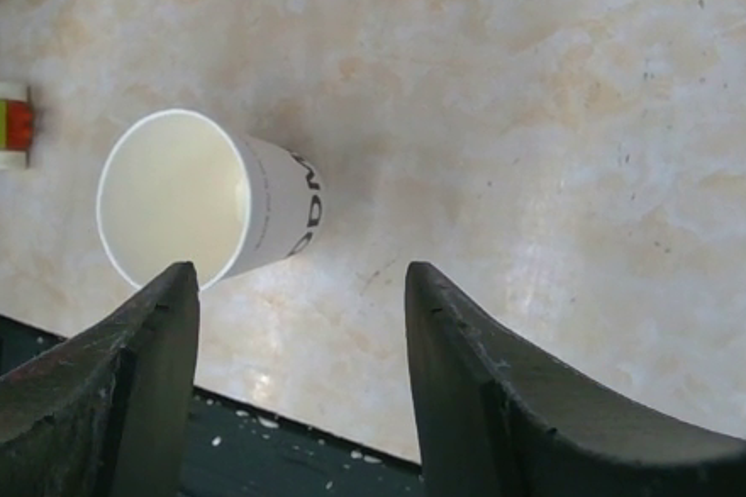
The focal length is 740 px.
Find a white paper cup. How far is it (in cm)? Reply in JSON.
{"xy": [207, 197], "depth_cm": 42.6}
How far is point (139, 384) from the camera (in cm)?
9.5
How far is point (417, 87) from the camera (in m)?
0.406
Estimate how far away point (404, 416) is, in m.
0.402
